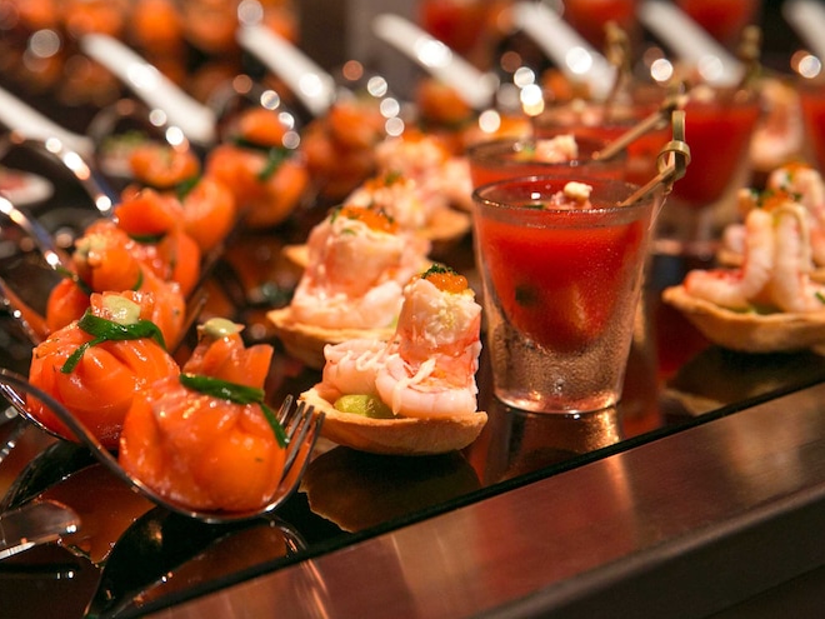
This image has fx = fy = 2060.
the pastry cup near [394, 429] long side: 4.8 cm
width (the shot glass near [561, 289]): 4.5 cm
grip width for the prawn tartlet near [409, 375]: 5.2 cm
longest side of the shot glass near [561, 289]: 6.8 cm
